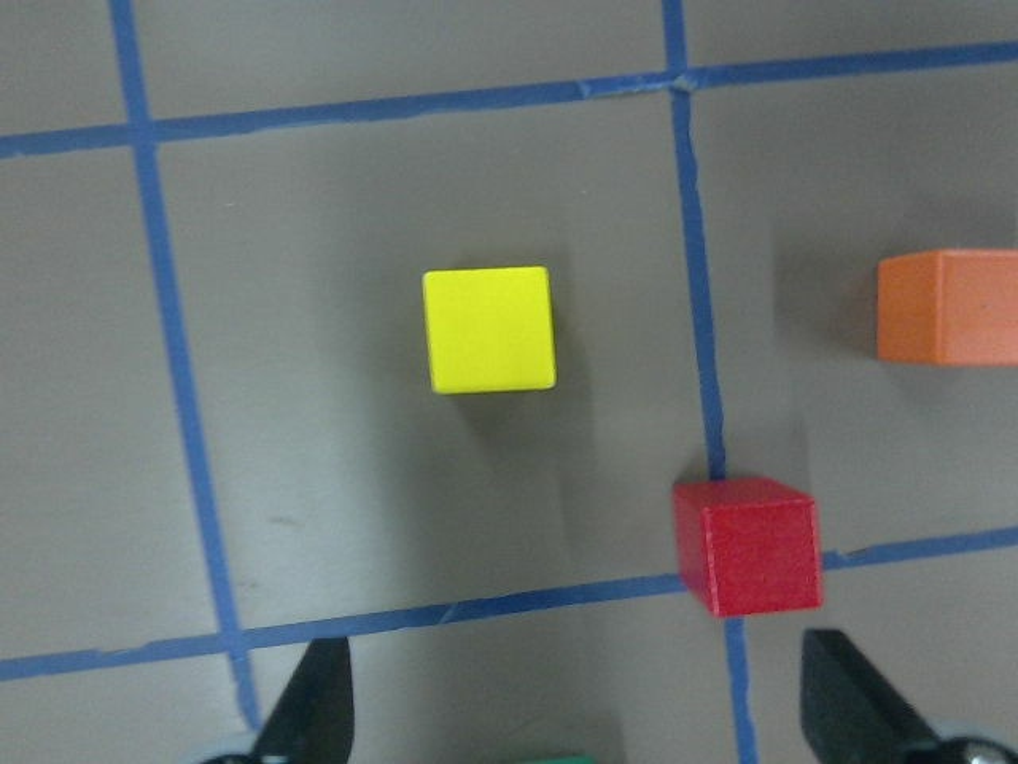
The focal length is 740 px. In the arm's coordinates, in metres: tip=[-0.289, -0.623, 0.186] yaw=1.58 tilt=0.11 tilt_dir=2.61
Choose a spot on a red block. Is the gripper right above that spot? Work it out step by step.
Red block: pixel (748, 534)
Spot straight below the gripper: (519, 499)
Error right in the image ≈ 0.093 m
Error up in the image ≈ -0.009 m
Image right, in the arm's axes = (cos(yaw), sin(yaw)) = (cos(1.58), sin(1.58)) = (-0.009, 1.000)
Image up, in the arm's axes = (-sin(yaw), cos(yaw)) = (-1.000, -0.009)
Move = error right × image right + error up × image up = 0.093 × (-0.009, 1.000) + (-0.009) × (-1.000, -0.009) = (0.008, 0.093) m
Target = tip + move = (-0.289, -0.623) + (0.008, 0.093) = (-0.281, -0.530) m
Distance to move = √(0.008² + 0.093²) = 0.093 m
Lined up (within 0.02 m)? 0.093 ≥ 0.02, so no
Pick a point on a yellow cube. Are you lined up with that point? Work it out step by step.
Yellow cube: pixel (485, 314)
Spot straight below the gripper: (519, 499)
Error right in the image ≈ -0.015 m
Error up in the image ≈ 0.085 m
Image right, in the arm's axes = (cos(yaw), sin(yaw)) = (cos(1.58), sin(1.58)) = (-0.009, 1.000)
Image up, in the arm's axes = (-sin(yaw), cos(yaw)) = (-1.000, -0.009)
Move = error right × image right + error up × image up = -0.015 × (-0.009, 1.000) + 0.085 × (-1.000, -0.009) = (-0.085, -0.016) m
Target = tip + move = (-0.289, -0.623) + (-0.085, -0.016) = (-0.374, -0.639) m
Distance to move = √((-0.085)² + (-0.016)²) = 0.086 m
Lined up (within 0.02 m)? 0.086 ≥ 0.02, so no
